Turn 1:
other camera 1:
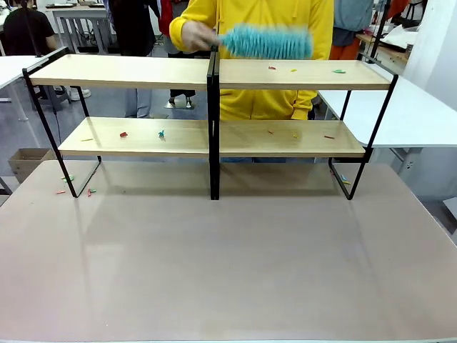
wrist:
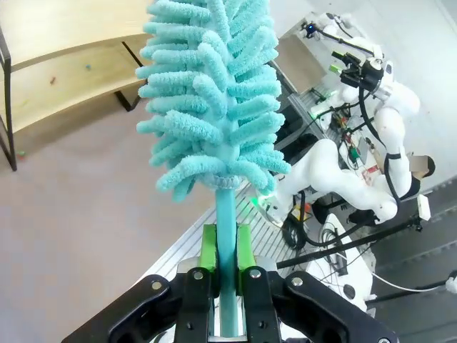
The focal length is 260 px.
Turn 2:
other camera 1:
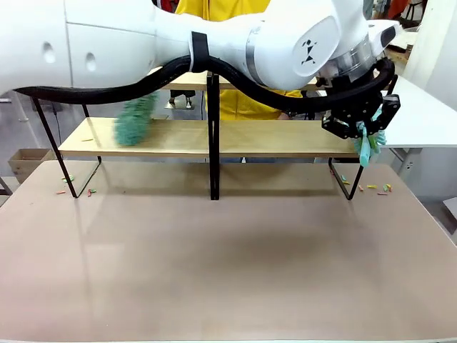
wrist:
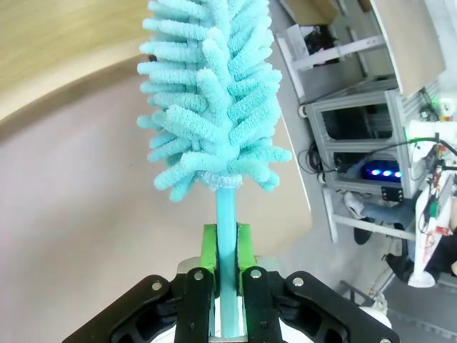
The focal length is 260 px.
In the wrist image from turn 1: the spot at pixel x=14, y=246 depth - 43 cm
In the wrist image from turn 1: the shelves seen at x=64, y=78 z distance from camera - 50 cm
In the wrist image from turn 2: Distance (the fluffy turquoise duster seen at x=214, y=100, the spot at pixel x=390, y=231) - 170 cm
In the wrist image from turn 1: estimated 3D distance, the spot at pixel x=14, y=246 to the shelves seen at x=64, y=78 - 40 cm
